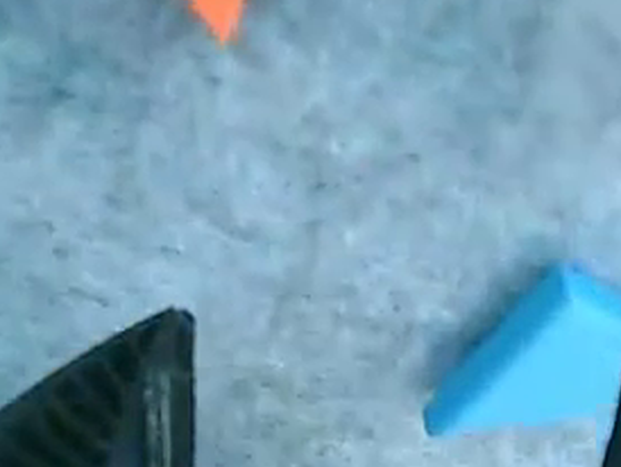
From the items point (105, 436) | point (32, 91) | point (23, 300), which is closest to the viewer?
point (105, 436)

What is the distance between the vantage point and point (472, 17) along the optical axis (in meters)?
0.13

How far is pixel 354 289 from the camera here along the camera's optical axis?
154 millimetres

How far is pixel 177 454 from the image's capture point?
11.5cm

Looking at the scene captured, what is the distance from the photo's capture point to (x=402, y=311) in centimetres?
15.6

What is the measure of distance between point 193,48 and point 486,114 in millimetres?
39

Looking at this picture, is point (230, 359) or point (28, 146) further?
point (230, 359)

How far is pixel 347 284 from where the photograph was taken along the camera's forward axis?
0.15 meters

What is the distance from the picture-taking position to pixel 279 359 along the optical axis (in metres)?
0.16

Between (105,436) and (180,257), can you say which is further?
(180,257)

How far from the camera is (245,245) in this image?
150 mm

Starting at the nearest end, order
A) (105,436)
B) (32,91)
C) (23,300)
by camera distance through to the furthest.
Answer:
(105,436), (32,91), (23,300)

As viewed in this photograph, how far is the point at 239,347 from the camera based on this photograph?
0.16m

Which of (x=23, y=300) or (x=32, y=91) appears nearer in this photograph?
(x=32, y=91)

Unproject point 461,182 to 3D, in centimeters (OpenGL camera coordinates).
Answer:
(2.1, 0.7, -14.2)

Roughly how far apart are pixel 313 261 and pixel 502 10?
0.153 feet

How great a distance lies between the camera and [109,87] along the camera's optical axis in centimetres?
13.4

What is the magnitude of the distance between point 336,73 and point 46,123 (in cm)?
4.0

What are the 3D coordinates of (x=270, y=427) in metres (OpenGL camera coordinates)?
(-0.007, -0.032, -0.172)

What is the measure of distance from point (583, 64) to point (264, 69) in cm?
4.1

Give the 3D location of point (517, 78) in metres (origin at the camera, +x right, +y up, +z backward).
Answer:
(0.027, 0.020, -0.132)

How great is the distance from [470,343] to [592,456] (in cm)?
3.2
